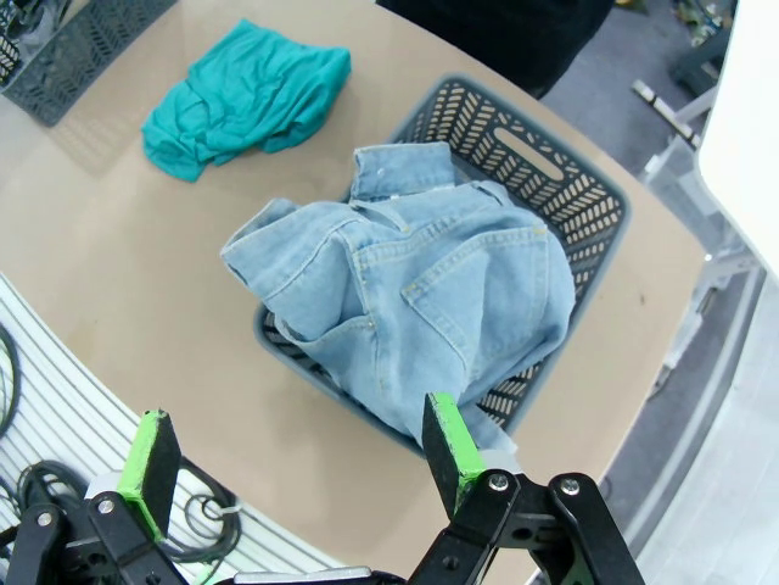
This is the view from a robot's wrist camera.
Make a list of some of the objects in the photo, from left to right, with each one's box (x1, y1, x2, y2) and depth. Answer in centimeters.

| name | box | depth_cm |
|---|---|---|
| gray plastic basket | [1, 0, 176, 127] | 39.0 |
| teal cloth | [142, 20, 351, 182] | 45.1 |
| light blue denim jeans | [222, 143, 575, 452] | 31.0 |
| gray plastic basket | [254, 77, 629, 452] | 42.7 |

